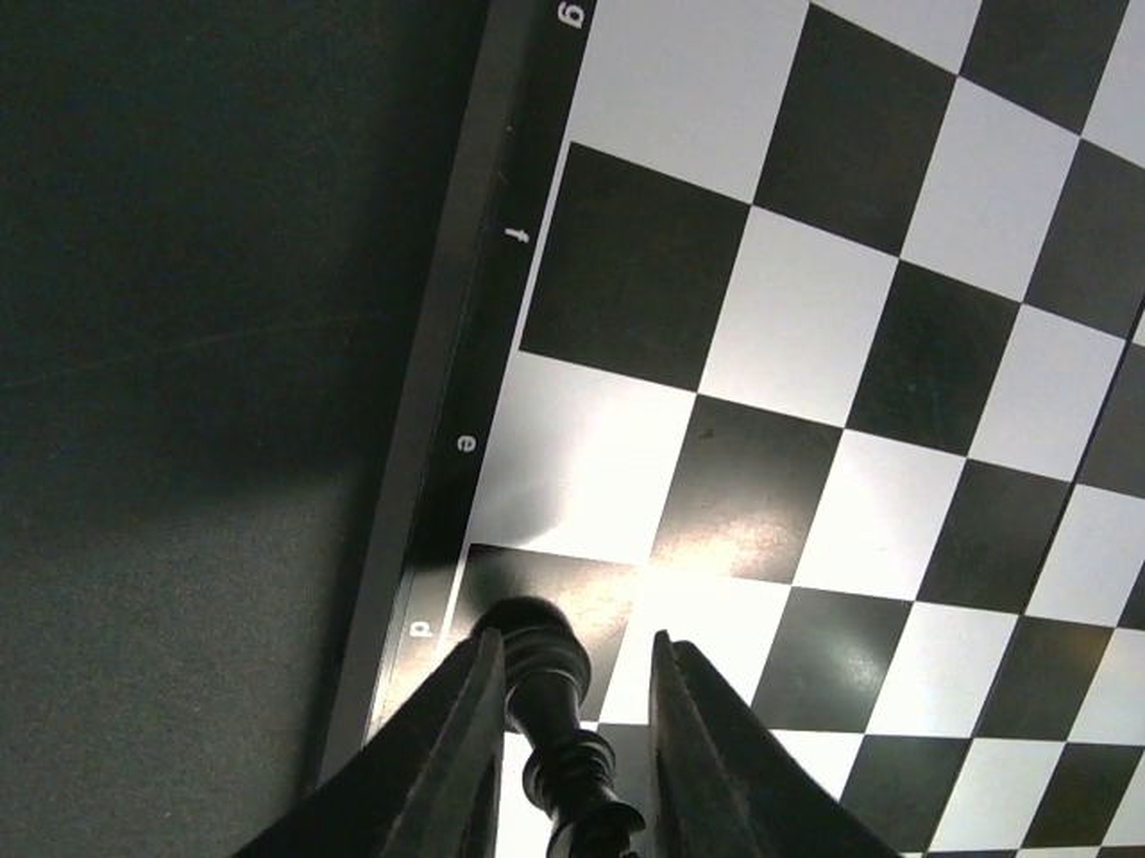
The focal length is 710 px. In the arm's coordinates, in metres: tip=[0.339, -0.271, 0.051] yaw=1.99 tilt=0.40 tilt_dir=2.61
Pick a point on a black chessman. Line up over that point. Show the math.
Black chessman: pixel (569, 767)
Spot straight below the gripper: (540, 612)
Gap right in the image ≈ -0.004 m
Gap up in the image ≈ -0.008 m
Image right, in the arm's axes = (cos(yaw), sin(yaw)) = (cos(1.99), sin(1.99)) = (-0.407, 0.913)
Image up, in the arm's axes = (-sin(yaw), cos(yaw)) = (-0.913, -0.407)
Move = gap right · image right + gap up · image up = -0.004 · (-0.407, 0.913) + (-0.008) · (-0.913, -0.407) = (0.009, 0.000) m
Goal = tip + move = (0.339, -0.271) + (0.009, 0.000) = (0.348, -0.271) m
Length of the move = √(0.009² + 0.000²) = 0.009 m
Lined up before moving (within 0.02 m)? 0.009 < 0.02, so yes
